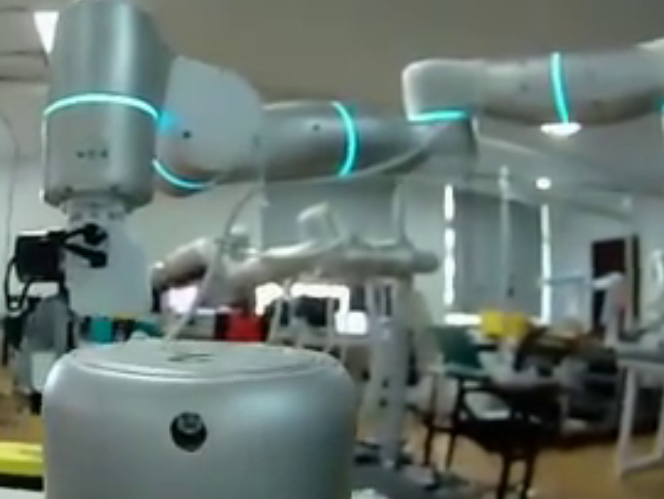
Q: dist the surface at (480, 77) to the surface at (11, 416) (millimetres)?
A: 3813 millimetres
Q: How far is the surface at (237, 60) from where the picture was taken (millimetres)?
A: Roughly 3379 millimetres.
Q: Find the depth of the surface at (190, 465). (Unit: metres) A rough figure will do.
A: Roughly 0.06 metres from the viewpoint.
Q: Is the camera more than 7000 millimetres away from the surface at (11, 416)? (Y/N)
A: N
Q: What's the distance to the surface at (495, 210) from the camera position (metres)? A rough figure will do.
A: About 4.99 metres from the camera.
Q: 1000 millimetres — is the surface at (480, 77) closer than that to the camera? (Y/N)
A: Y
